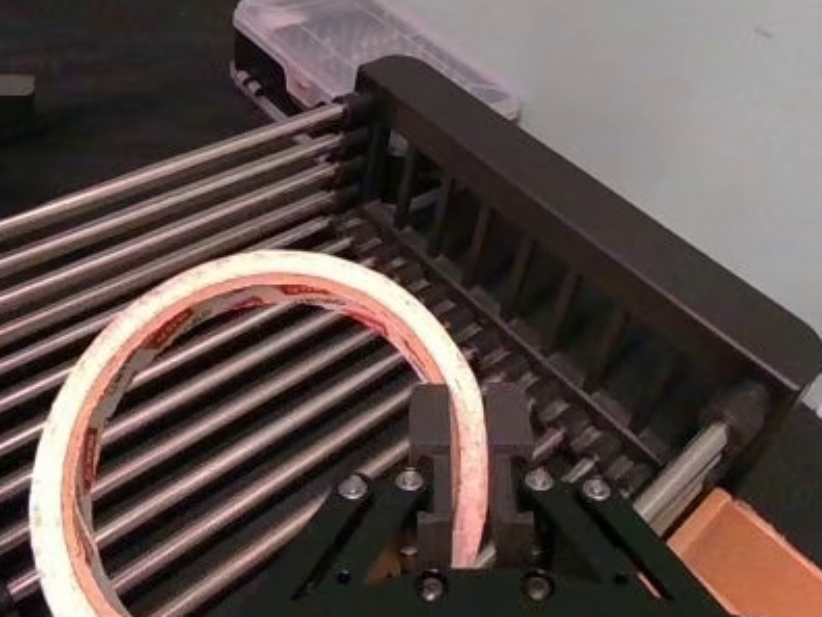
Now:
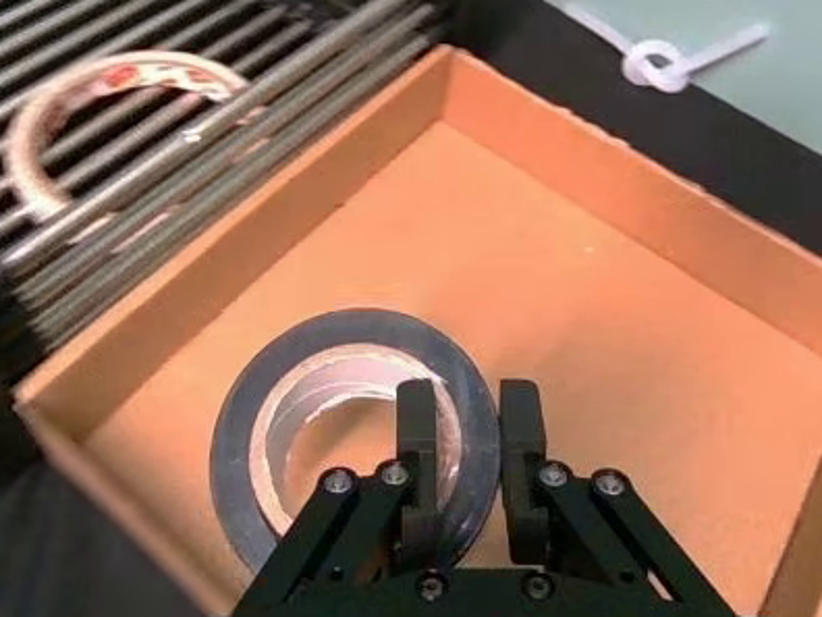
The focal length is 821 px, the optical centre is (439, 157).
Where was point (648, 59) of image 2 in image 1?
out of view
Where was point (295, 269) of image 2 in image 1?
out of view
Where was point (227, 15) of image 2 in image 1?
hidden
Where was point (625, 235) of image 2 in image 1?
out of view
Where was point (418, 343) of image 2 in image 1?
out of view
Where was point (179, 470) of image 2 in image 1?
out of view
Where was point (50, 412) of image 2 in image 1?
out of view
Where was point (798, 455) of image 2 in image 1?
out of view
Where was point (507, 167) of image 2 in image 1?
out of view
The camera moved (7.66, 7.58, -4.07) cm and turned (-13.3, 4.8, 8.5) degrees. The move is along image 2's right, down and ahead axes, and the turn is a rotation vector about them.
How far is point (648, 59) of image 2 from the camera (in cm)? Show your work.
Match in image 1: out of view, so can't triangulate
Depth by eye ≈ 38.3 cm
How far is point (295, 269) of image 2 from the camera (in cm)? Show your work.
Match in image 1: out of view, so can't triangulate
Depth by eye ≈ 29.7 cm
